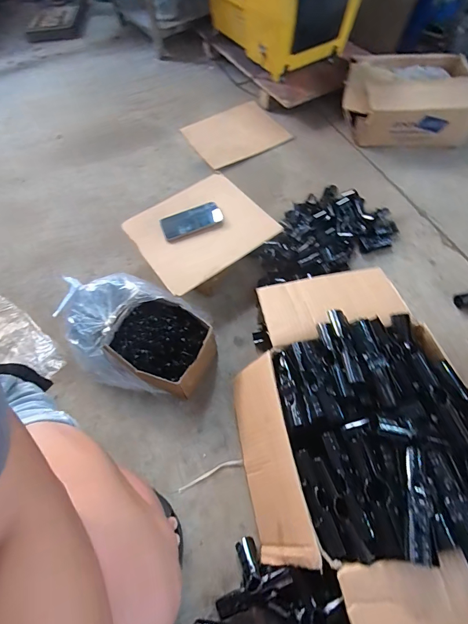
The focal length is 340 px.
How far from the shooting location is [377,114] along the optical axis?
3.078 ft

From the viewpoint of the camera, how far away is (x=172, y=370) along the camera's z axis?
0.72 metres

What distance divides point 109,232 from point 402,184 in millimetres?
872

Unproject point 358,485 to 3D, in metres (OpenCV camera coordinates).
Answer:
(0.170, 0.235, 0.517)

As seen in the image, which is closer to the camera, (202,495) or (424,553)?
(424,553)

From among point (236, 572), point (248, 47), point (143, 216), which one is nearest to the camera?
point (236, 572)

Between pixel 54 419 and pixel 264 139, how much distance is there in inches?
39.24

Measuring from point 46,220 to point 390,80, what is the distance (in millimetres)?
1115

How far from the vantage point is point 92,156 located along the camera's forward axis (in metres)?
1.08

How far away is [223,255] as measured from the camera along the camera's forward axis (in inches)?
29.98

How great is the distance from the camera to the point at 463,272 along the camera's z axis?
835 mm

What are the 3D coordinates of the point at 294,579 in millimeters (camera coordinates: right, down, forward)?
(87, 389, 563)

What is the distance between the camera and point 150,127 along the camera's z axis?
3.934 ft

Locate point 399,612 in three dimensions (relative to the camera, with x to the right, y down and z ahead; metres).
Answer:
(0.205, 0.372, 0.488)

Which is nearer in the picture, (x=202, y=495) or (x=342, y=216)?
(x=202, y=495)

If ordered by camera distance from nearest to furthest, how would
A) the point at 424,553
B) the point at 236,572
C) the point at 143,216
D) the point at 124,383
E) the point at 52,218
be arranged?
the point at 424,553
the point at 236,572
the point at 124,383
the point at 143,216
the point at 52,218

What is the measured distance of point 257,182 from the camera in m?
1.01

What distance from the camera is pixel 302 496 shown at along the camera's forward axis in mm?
546

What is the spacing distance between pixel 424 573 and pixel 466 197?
34.97 inches

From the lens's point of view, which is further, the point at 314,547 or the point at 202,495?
the point at 202,495

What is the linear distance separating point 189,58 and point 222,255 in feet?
3.82

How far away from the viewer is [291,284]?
0.70m

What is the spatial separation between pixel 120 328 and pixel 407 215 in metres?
0.80
